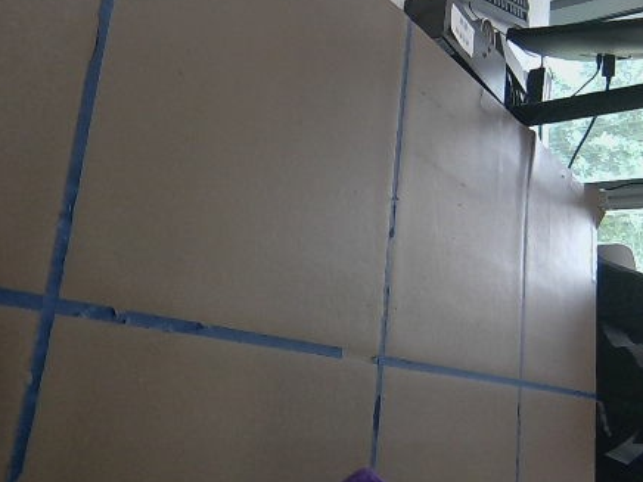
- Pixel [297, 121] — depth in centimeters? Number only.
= 62.2
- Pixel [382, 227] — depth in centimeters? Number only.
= 74.1
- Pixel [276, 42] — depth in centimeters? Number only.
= 60.2
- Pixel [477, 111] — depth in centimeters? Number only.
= 96.1
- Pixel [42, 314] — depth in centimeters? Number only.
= 40.7
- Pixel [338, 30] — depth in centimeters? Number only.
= 68.3
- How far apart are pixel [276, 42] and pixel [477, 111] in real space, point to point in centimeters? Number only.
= 44.1
